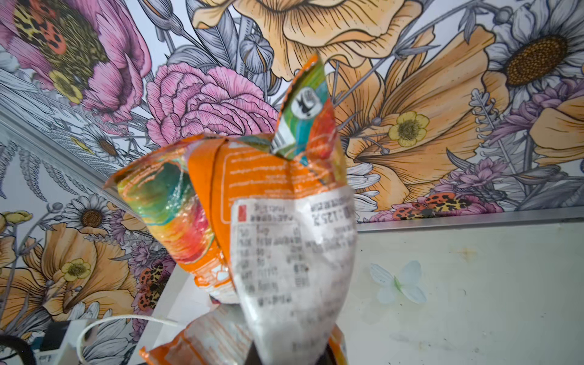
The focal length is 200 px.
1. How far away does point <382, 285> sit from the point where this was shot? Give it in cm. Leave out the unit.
44.5
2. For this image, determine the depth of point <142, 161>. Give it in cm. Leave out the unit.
8.3
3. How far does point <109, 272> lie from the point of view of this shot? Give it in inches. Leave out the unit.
26.0
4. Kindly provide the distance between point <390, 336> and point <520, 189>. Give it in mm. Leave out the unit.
362
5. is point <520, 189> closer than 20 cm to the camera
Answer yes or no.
no
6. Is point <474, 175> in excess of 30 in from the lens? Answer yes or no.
no
